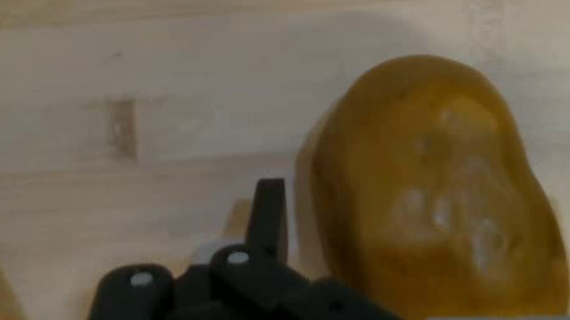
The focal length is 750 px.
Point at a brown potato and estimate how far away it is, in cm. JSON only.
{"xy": [437, 221], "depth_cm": 18.4}
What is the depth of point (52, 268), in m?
0.235
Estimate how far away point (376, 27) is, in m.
0.257
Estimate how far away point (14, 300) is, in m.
0.232
